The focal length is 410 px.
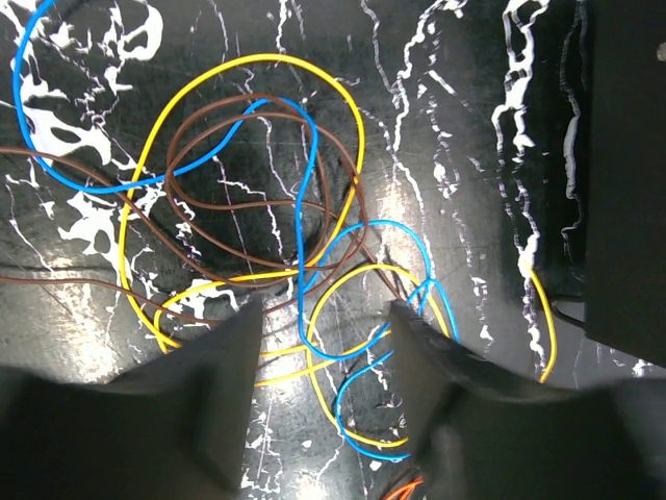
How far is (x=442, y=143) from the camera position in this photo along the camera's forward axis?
0.212 m

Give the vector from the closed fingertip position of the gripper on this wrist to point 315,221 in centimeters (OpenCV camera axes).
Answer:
(-0.7, -3.5, 4.7)

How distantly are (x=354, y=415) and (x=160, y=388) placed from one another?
0.181 metres

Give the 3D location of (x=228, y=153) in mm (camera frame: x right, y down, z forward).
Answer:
(-46, -44, 176)

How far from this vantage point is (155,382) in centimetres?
6.8

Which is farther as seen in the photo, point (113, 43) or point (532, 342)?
point (532, 342)

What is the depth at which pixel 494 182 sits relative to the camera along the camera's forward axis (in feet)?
0.748

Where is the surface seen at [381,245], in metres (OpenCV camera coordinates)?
(0.024, -0.004, 0.211)

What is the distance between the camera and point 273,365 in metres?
0.204

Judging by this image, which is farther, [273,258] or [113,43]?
[273,258]

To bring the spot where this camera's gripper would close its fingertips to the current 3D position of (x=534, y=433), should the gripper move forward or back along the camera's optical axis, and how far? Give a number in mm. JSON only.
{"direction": "back", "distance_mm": 103}

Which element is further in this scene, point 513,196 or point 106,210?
point 513,196

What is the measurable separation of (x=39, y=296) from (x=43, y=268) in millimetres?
12

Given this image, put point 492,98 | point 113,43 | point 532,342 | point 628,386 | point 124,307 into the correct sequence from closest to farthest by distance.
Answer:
point 628,386
point 113,43
point 124,307
point 492,98
point 532,342

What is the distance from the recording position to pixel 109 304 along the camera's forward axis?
0.564 feet

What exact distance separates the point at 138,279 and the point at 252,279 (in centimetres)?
4.9

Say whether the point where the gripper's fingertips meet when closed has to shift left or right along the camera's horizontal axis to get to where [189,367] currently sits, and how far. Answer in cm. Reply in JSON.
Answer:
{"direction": "left", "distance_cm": 2.7}

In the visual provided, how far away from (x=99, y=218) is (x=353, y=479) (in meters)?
0.195

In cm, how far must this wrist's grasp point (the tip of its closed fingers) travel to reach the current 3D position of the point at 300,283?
4.4

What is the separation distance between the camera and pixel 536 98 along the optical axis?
8.91 inches

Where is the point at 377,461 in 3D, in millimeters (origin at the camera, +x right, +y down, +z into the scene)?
(25, 123, 239)

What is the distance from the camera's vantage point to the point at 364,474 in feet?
0.780

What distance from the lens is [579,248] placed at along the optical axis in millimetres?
261

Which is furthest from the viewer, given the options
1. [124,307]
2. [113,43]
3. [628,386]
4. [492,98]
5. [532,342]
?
[532,342]

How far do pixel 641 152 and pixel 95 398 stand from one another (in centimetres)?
23.8

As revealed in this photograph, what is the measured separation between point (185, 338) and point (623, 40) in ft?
0.817

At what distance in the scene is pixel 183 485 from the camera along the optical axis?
70mm
